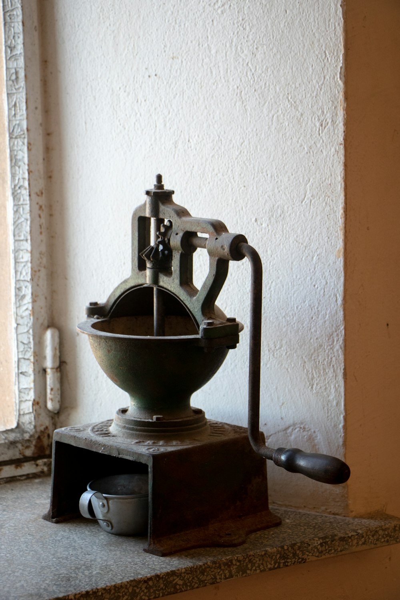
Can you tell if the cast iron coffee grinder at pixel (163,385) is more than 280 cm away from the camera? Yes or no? No
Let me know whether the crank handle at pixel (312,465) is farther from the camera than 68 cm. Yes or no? Yes
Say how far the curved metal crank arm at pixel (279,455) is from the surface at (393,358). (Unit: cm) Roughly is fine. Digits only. 28
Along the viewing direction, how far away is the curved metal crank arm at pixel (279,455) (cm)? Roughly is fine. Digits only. 135
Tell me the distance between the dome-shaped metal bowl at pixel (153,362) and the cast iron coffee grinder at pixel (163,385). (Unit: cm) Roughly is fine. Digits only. 4
